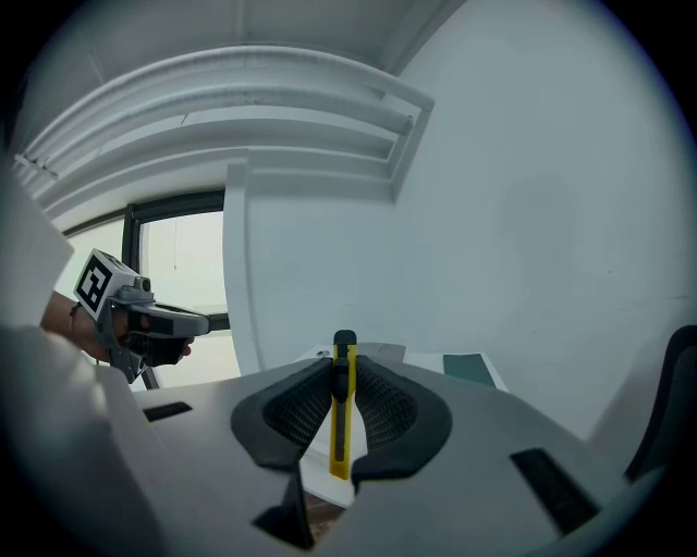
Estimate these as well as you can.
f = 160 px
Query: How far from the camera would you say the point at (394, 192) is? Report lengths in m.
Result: 1.035
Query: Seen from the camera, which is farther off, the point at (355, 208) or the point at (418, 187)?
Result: point at (355, 208)
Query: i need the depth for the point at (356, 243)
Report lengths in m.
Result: 0.957
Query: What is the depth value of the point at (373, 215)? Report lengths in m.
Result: 1.002
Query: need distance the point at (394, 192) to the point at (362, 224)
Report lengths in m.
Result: 0.360
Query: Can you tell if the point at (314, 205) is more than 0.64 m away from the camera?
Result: yep
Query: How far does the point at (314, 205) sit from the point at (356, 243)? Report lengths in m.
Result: 0.328
